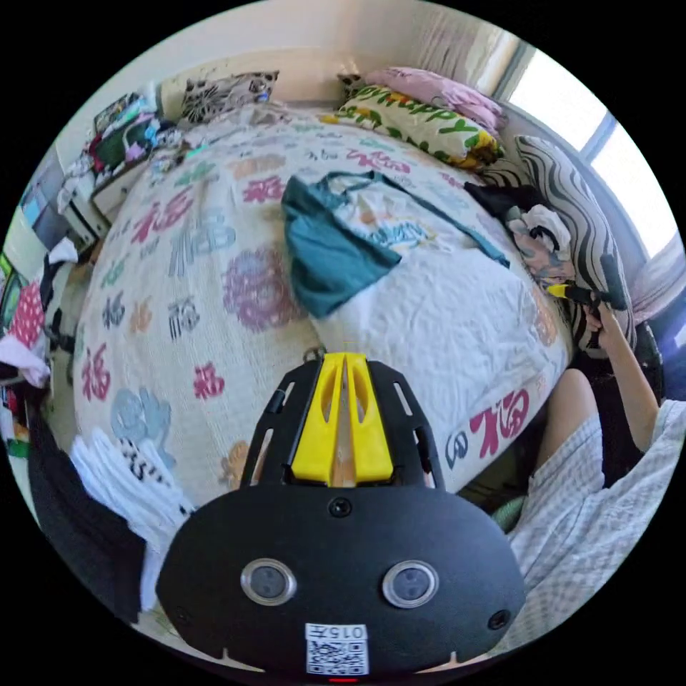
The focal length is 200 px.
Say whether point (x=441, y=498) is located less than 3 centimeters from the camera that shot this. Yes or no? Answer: no
